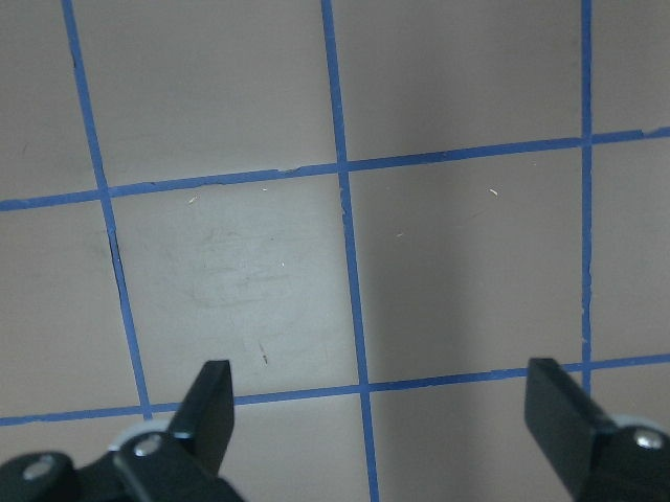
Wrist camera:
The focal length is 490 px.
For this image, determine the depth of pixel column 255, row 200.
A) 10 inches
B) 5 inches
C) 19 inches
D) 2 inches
C)
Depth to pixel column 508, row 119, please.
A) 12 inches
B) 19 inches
B)
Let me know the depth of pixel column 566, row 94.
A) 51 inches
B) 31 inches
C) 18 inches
C)
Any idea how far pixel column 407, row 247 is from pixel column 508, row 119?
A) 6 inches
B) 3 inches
A)
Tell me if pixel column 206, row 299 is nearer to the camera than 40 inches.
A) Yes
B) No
A)
